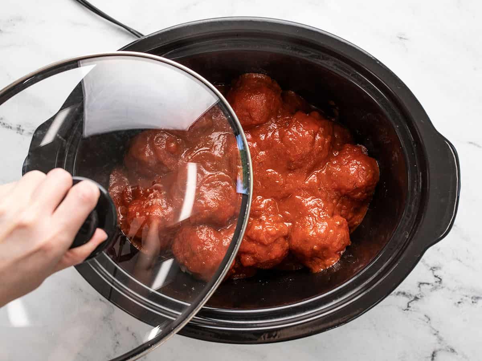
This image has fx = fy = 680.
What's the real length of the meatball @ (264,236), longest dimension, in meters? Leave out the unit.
0.060
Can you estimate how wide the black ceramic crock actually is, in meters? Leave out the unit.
0.301
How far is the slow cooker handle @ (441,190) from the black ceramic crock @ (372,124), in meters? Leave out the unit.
0.095
